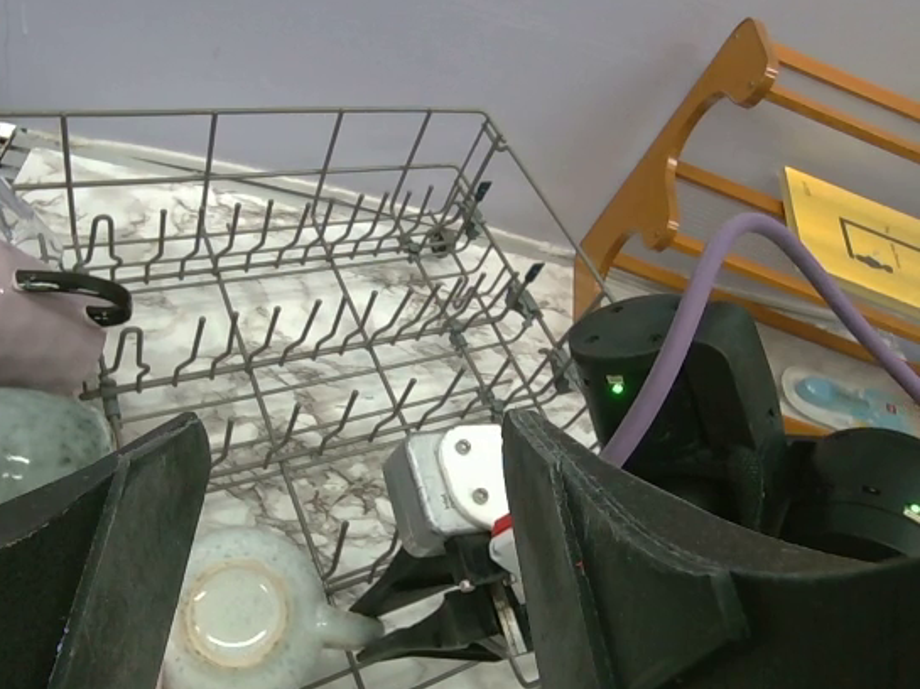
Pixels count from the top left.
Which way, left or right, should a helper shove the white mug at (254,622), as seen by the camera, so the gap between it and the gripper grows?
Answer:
Left.
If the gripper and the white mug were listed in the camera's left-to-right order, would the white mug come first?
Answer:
Yes.
